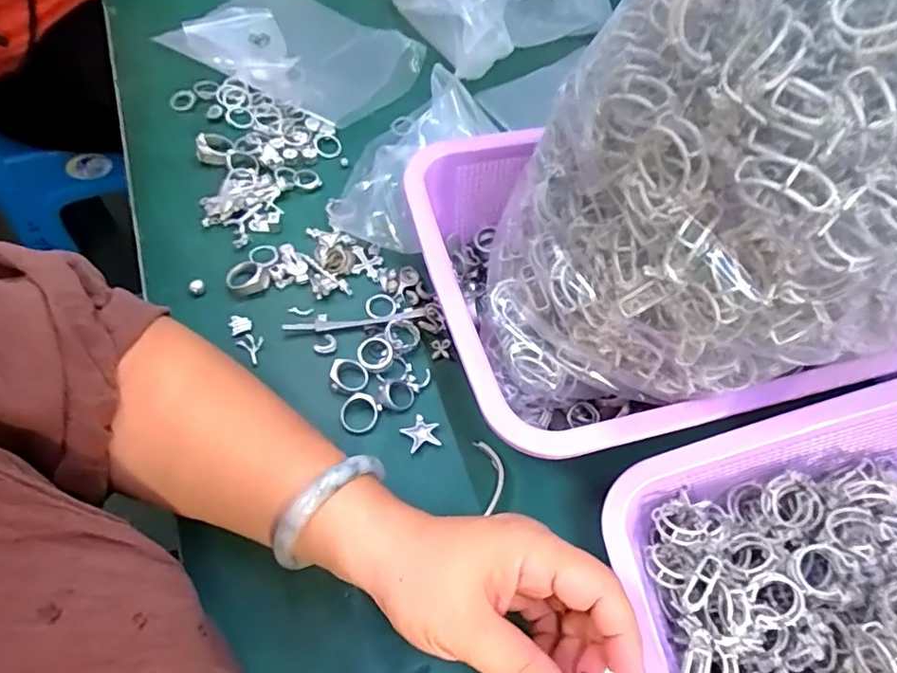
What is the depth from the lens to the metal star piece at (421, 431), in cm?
35.5
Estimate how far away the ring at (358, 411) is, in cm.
35.3
